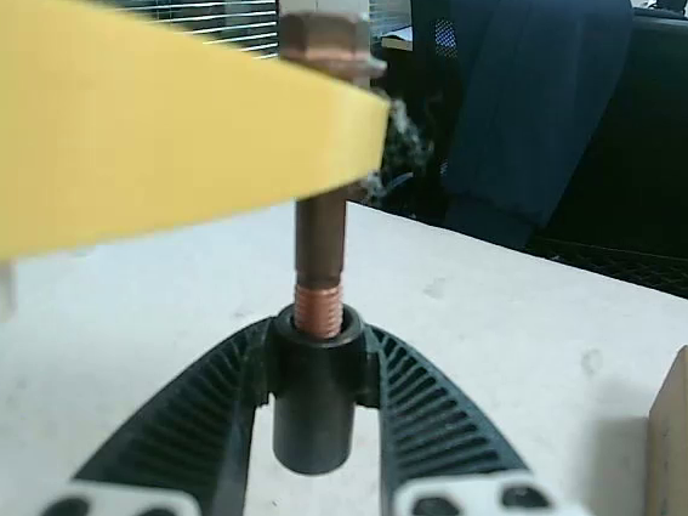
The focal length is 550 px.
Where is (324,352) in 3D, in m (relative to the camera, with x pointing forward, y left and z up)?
(0.113, 0.004, -0.020)

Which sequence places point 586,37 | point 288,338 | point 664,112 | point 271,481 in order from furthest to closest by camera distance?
point 664,112 > point 586,37 > point 271,481 > point 288,338

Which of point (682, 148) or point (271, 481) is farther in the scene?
point (682, 148)

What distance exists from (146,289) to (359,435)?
17.8cm

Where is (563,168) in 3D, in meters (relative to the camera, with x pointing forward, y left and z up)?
(0.478, -0.191, 0.078)

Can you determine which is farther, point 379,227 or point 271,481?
point 379,227

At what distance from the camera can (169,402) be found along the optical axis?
0.098m

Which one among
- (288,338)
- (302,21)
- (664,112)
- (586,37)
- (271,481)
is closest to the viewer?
(302,21)

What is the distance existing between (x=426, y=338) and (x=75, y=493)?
285 millimetres

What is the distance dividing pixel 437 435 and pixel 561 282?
355 mm

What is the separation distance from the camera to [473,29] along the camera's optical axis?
495 millimetres

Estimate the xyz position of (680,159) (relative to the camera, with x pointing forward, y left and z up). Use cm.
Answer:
(53.8, -32.9, 9.6)

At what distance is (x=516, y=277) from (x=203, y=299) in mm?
230

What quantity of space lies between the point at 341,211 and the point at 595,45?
0.411 m

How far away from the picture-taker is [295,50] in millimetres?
91

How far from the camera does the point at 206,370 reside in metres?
0.108

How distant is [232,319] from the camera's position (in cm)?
34.5

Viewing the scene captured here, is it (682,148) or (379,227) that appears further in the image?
(682,148)

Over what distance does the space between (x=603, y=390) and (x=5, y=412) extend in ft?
1.046

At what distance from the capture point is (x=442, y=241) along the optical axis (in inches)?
17.84

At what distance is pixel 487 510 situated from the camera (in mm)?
74

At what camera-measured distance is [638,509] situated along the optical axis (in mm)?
253

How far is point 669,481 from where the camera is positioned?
23.0 centimetres
